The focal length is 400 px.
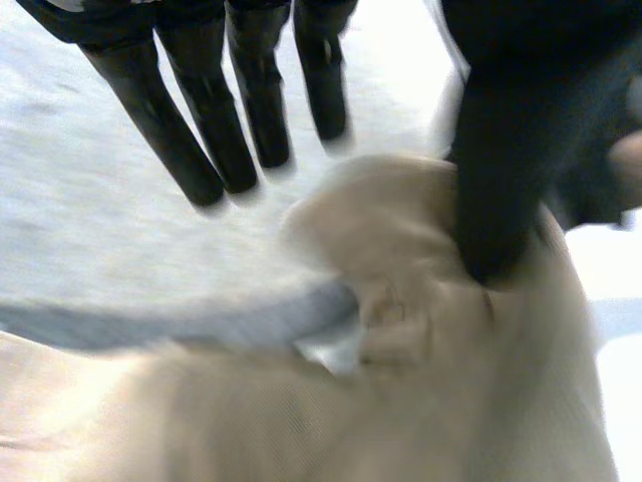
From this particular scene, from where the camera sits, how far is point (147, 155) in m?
0.685

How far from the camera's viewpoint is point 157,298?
63.3 centimetres

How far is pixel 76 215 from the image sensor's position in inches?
22.79

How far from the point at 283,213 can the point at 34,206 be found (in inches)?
17.91

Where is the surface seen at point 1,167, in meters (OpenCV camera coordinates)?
(-0.433, -0.104, 0.527)

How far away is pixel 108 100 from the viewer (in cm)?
65.1

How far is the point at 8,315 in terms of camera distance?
48.6 cm

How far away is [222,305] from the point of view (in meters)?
0.714

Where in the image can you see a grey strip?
(201,327)

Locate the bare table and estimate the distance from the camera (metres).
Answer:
(99, 222), 0.601 metres

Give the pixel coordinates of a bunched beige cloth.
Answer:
(421, 300)

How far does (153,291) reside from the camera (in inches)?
24.85

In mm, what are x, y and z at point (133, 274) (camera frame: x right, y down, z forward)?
(-296, 48, 617)

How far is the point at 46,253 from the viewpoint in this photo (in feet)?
1.763
